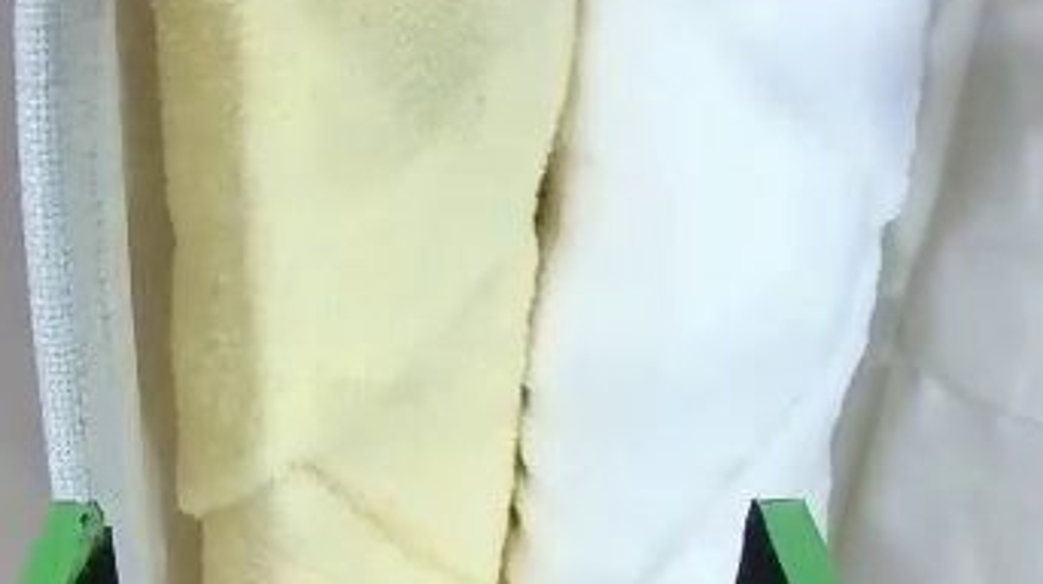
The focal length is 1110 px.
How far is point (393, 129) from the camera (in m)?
0.18
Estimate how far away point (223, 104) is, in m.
0.17
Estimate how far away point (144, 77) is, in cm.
16.8
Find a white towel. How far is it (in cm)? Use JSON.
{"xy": [728, 250], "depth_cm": 19.3}
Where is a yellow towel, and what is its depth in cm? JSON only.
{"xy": [363, 399], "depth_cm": 20.8}
